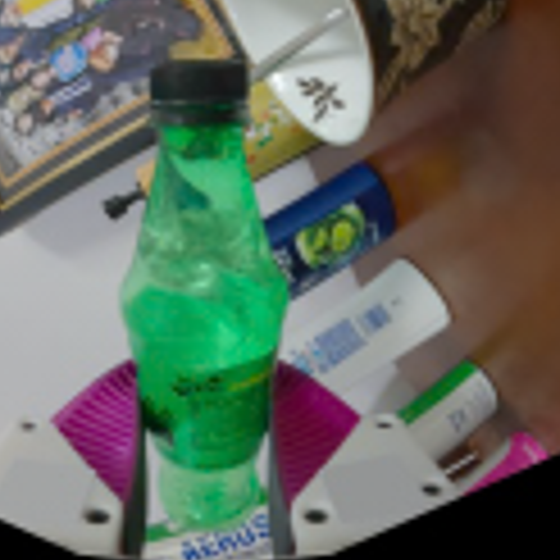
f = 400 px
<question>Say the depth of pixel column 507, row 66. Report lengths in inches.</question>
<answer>roughly 5.4 in</answer>
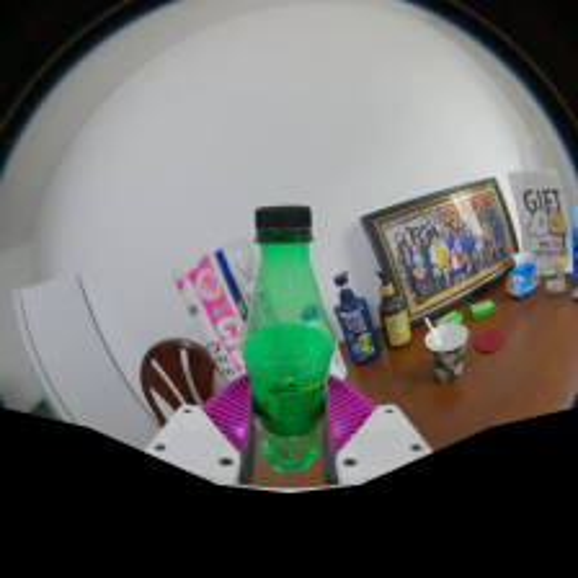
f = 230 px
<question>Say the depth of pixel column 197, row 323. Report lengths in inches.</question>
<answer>roughly 12.6 in</answer>
